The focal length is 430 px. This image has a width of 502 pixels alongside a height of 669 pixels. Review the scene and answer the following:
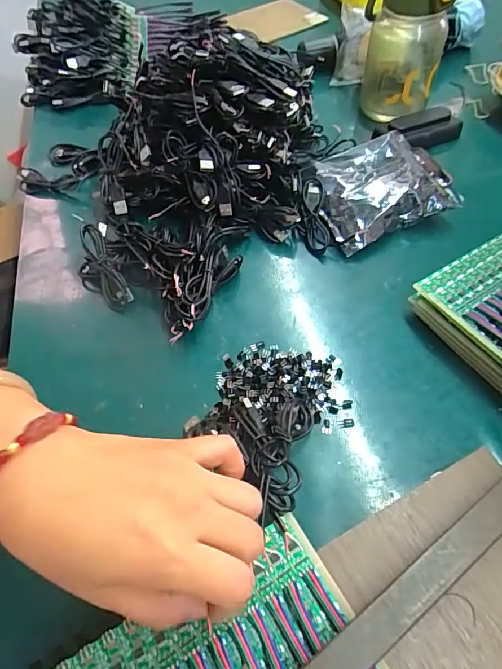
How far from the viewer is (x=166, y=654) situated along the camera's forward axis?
22.5 centimetres

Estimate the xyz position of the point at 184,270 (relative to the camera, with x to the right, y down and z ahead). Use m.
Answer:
(-0.061, -0.059, 0.400)

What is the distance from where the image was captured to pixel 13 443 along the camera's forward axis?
19.7cm

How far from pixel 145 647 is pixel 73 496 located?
0.102 meters

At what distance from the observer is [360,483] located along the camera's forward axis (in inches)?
12.13

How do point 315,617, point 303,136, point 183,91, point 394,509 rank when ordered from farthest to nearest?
point 303,136 > point 183,91 > point 394,509 > point 315,617

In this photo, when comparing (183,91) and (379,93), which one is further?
(379,93)

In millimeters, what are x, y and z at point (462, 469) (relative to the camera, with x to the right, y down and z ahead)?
(135, 86, 277)

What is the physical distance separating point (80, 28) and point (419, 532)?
29.07 inches

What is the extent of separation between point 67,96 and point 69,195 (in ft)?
0.668

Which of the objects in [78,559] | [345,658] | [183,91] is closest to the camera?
[78,559]

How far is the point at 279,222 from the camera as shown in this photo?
0.442 meters

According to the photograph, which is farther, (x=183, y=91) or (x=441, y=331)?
(x=183, y=91)

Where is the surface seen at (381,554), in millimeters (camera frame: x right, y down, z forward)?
(76, 129, 253)

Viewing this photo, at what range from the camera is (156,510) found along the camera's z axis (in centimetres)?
19.3

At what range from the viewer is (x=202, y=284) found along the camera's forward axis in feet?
1.276

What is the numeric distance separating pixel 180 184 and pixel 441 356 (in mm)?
299

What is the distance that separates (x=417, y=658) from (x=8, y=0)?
4.905 ft

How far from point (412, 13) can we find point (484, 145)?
0.181m

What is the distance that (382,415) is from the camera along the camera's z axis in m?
0.336

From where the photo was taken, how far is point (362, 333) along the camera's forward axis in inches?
15.01

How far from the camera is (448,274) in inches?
14.67

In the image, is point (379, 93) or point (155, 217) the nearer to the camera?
point (155, 217)
